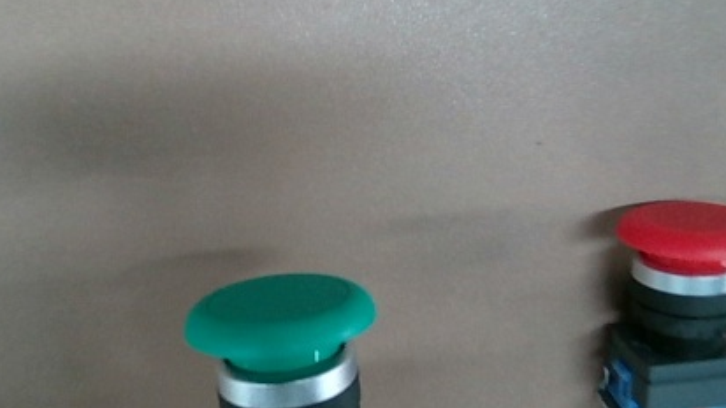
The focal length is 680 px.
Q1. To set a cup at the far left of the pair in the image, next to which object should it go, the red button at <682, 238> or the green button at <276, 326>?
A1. The green button

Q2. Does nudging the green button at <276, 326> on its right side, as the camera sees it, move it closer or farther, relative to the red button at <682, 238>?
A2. Farther

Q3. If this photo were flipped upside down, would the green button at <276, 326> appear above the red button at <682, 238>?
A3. Yes

